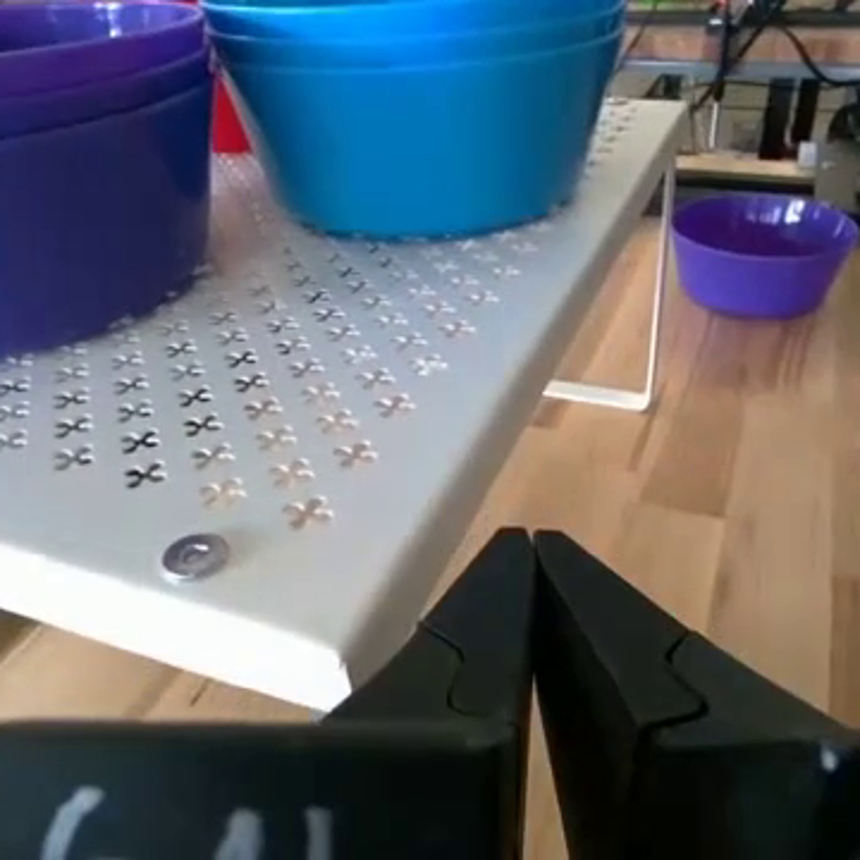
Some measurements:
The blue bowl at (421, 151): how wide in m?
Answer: Roughly 0.045 meters
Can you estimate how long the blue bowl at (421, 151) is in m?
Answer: Roughly 0.093 meters
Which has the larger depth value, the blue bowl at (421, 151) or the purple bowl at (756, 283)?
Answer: The purple bowl
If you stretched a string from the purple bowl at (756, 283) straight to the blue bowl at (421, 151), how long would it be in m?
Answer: Roughly 0.341 meters
